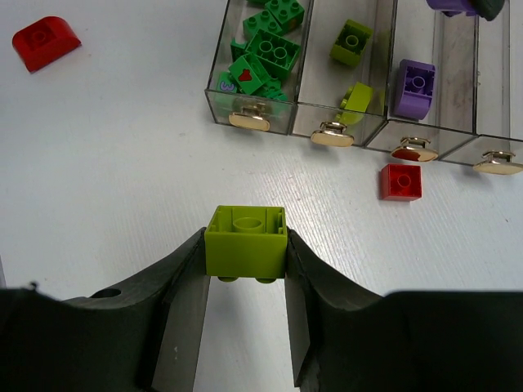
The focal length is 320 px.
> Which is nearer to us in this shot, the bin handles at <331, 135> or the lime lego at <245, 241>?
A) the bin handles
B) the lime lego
B
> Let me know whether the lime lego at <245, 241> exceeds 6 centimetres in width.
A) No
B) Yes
A
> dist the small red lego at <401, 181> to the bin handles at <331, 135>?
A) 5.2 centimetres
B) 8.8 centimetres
B
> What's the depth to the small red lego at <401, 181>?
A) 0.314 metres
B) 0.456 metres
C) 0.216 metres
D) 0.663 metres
A
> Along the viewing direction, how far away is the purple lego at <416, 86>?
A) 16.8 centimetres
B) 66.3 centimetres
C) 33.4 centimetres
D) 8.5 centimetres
C
